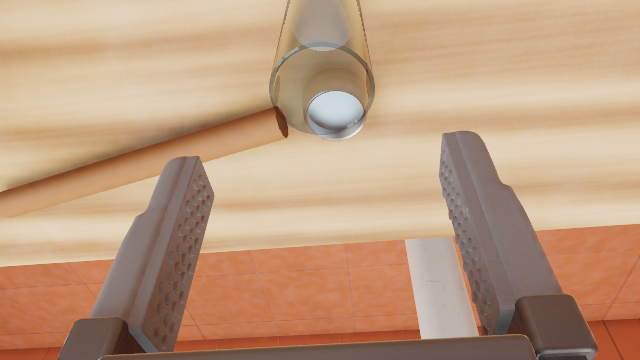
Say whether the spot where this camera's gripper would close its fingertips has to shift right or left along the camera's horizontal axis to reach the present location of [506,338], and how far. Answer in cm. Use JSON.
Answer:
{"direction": "right", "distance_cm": 2.8}

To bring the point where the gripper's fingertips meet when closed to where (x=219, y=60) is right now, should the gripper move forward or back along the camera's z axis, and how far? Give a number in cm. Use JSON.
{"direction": "forward", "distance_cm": 9.0}

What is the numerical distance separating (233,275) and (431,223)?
4.894ft

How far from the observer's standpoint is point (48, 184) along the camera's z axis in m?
0.261

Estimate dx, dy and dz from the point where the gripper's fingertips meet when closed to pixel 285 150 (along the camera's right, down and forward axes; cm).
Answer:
(-2.1, -1.3, 12.8)

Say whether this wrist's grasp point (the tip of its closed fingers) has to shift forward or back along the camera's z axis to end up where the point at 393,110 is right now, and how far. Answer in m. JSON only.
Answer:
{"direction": "forward", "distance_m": 0.108}

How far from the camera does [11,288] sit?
177.2 centimetres

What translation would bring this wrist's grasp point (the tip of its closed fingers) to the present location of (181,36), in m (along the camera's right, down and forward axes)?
(-0.067, -0.065, 0.082)

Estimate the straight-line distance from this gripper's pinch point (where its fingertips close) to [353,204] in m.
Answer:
0.160

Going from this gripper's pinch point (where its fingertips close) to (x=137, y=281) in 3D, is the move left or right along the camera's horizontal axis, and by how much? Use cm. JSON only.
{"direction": "left", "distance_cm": 4.0}

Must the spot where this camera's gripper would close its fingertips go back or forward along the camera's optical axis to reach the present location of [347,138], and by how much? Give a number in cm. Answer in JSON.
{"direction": "forward", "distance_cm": 9.8}

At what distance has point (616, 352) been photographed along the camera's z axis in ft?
5.804

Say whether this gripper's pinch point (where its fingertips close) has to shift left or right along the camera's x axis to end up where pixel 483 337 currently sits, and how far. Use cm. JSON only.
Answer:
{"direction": "right", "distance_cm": 2.5}

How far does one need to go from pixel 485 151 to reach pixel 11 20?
0.222 meters

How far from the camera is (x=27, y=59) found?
221 millimetres

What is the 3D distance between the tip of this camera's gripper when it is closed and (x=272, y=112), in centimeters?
10.5

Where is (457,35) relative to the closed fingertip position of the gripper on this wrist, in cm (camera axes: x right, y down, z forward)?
(6.5, -6.5, 8.0)

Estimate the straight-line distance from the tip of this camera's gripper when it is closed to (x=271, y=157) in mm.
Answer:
135

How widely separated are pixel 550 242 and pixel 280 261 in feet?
3.156

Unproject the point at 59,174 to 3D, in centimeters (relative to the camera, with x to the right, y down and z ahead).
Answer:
(-15.7, -0.3, 26.4)
